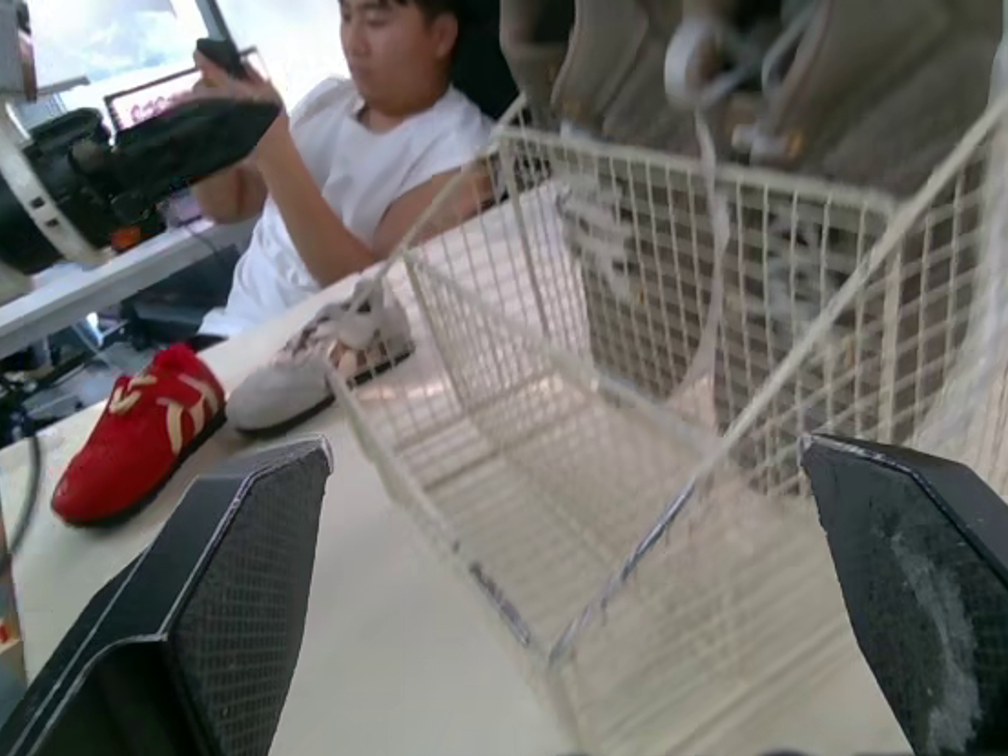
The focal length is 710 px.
Input: Please tell me how long the red shoe is. Give it in m. A rough figure will do. Number only.
Output: 0.15
Input: What's the red shoe's width? Give it in m. A rough figure will do. Number only.
Output: 0.07
Input: What's the z-distance of the red shoe from the camera? Give it in m. A rough figure will do. Number only.
Output: 0.52
Input: I need the actual distance from the basket at pixel (582, 432) to the red shoe at pixel (161, 414), not the on-screen one. Give it in m. A rough figure will do. Number only.
Output: 0.31
